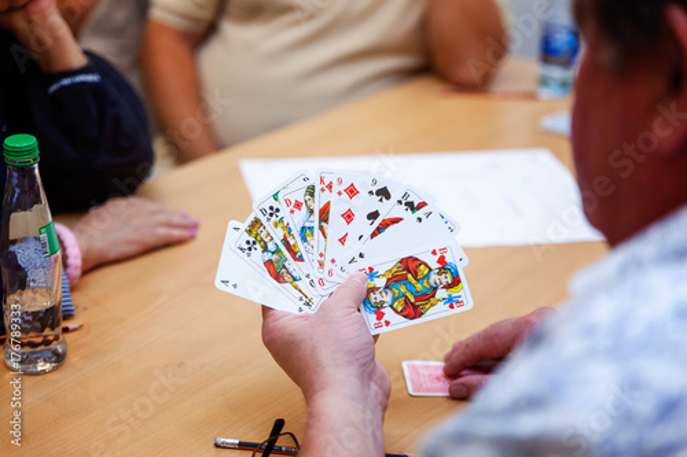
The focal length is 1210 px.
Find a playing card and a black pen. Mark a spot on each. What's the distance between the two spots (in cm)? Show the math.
Playing card: pixel (406, 229), depth ≈ 96.0 cm
Black pen: pixel (274, 450), depth ≈ 88.4 cm
Offset in the image plane ≈ 19.0 cm
Depth offset = 96.0 - 88.4 = 7.6 cm
Total distance = sqrt(offset in the image plane^2 + depth offset^2) = sqrt(19.0^2 + 7.6^2) = 20.5 cm
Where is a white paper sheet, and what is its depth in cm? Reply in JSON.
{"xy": [466, 190], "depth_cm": 127.0}
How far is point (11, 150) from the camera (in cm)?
92.5
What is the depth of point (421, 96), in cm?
157.1
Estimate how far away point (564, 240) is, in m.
1.183
